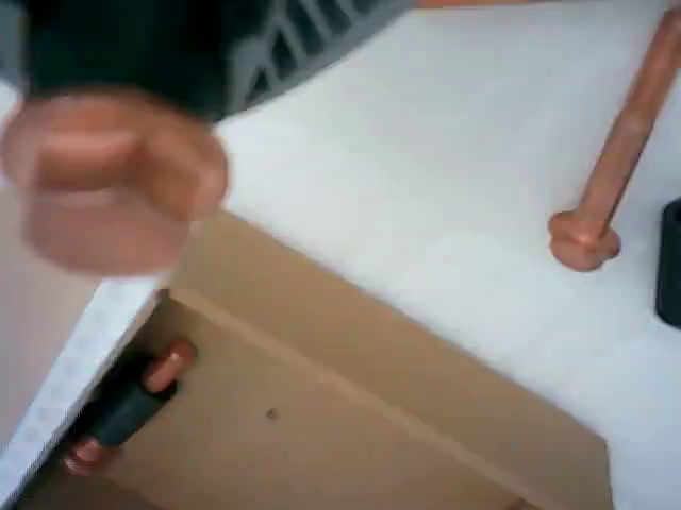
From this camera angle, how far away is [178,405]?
25.8 centimetres

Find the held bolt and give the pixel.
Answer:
[112, 181]

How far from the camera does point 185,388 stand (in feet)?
0.839
